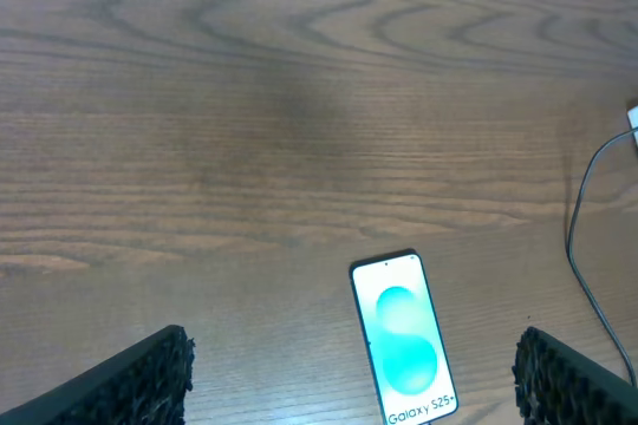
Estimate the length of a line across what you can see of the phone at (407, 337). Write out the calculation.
Physical size: about 7.3 cm
Endpoints: (367, 347), (439, 330)
Size in pixels = sqrt((439 - 367)^2 + (347 - 330)^2) = 74 px
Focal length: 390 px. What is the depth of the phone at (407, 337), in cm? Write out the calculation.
Distance from the camera = focal length * physical size / size in pixels = 390 * 7.3 / 74 = 38.5 cm
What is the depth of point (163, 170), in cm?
35.4
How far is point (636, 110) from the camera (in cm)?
51.6
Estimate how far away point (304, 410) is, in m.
0.339
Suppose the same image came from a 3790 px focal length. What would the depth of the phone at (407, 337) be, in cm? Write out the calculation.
Distance from the camera = focal length * physical size / size in pixels = 3790 * 7.3 / 74 = 373.9 cm
